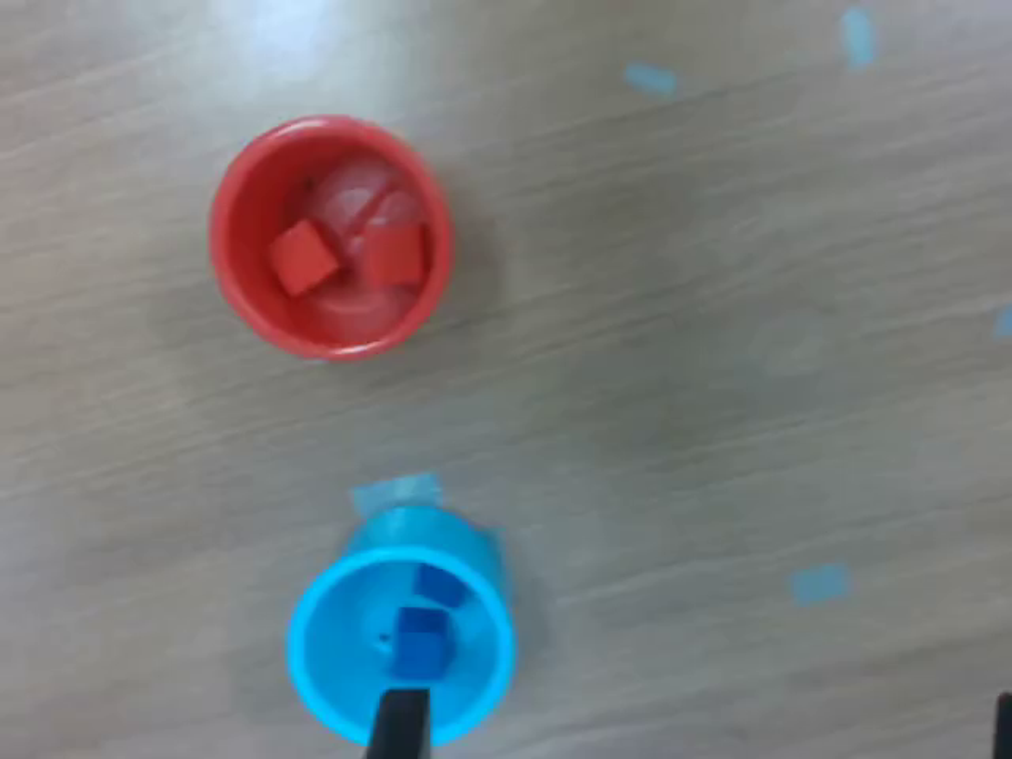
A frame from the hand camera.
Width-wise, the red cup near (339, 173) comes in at 10 cm.
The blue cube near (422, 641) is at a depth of 47 cm.
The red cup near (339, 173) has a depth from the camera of 44 cm.
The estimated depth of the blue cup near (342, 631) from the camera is 48 cm.
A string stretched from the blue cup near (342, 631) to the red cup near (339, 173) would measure 22 cm.
